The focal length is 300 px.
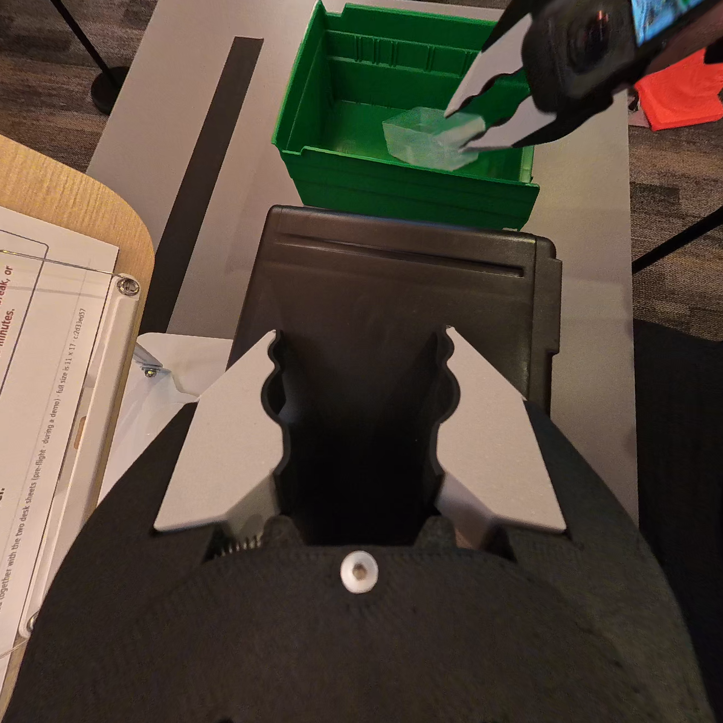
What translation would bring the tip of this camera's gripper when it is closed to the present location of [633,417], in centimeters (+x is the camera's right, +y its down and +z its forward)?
(31.4, 8.0, 19.8)

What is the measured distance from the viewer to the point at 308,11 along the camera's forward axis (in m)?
0.494

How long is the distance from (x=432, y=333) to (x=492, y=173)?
0.394 meters

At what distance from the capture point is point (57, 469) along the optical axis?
177mm

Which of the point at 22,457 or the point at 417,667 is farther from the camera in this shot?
the point at 22,457

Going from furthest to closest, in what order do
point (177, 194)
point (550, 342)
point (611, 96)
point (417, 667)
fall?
point (177, 194)
point (611, 96)
point (550, 342)
point (417, 667)

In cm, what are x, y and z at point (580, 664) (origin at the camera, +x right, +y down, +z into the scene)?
(2.9, 4.0, 4.0)

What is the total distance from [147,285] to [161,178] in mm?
312

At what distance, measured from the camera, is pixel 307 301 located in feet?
0.513

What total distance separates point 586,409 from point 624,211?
0.279 m

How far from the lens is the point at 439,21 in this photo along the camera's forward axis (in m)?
0.353

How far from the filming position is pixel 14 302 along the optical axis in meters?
0.175

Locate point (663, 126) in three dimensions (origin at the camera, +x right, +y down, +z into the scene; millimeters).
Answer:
(1224, -954, 1231)

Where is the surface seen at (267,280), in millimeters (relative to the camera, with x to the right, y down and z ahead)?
(-50, -43, 160)

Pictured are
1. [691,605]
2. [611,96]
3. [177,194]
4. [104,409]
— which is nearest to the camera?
[104,409]

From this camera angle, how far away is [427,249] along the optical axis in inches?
6.36

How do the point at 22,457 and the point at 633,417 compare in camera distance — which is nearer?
the point at 22,457

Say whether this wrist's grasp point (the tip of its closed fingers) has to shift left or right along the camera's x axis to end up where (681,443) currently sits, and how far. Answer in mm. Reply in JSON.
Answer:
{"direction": "right", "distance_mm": 363}

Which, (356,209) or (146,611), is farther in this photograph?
(356,209)

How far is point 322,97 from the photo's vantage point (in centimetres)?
41.3

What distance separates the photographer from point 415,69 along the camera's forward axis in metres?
0.398

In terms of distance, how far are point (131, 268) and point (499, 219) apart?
0.373m

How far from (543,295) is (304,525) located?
0.160 meters

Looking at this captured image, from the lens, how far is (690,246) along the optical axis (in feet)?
3.765

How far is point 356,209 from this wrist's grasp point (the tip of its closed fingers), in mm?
309

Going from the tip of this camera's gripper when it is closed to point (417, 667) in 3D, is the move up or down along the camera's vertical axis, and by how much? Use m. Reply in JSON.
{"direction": "down", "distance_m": 0.056}

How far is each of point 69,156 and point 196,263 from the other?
1508 mm
